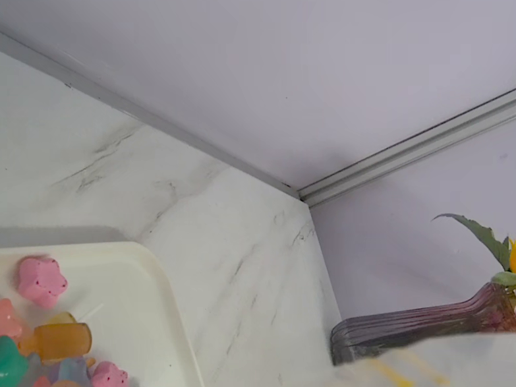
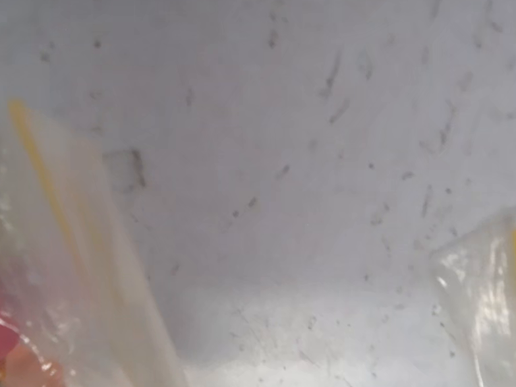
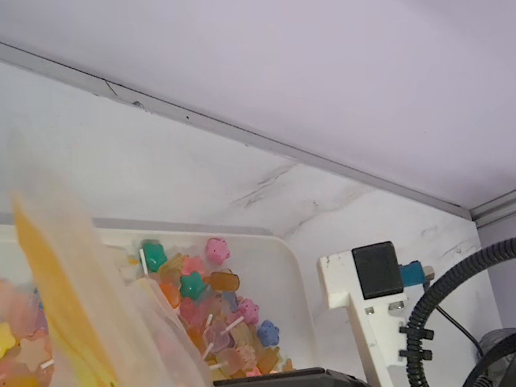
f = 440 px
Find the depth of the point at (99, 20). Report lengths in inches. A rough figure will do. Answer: Around 16 inches
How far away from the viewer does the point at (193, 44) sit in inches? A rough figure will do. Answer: Around 17 inches
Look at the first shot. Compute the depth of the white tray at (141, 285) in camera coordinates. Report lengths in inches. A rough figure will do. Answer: Around 11 inches
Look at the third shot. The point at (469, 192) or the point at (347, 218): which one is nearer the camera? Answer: The point at (347, 218)
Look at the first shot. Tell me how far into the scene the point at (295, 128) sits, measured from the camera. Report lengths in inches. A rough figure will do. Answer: Around 23 inches
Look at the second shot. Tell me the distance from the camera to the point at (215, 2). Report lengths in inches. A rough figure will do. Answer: Around 4 inches
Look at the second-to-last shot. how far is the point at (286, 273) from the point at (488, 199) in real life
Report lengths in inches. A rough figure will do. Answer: Around 2 inches
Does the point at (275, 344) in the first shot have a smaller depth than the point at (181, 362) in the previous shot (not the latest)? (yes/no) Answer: No
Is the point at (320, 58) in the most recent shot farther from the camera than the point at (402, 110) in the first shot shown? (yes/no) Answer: No
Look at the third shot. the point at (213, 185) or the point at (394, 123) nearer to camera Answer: The point at (213, 185)
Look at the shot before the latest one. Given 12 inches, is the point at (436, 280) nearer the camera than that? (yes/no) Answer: Yes
